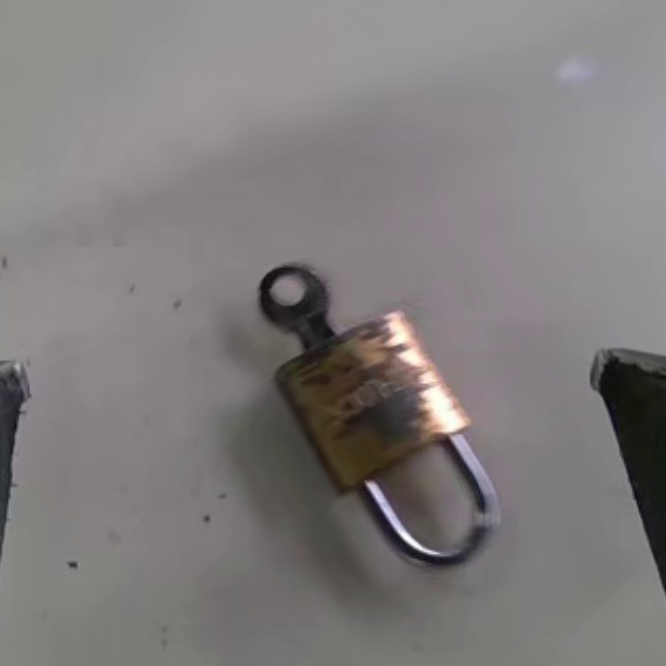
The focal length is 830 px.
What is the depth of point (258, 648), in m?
0.12
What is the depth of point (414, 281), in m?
0.14
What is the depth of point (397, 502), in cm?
12.7
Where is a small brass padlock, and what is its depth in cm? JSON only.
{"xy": [363, 388], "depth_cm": 12.8}
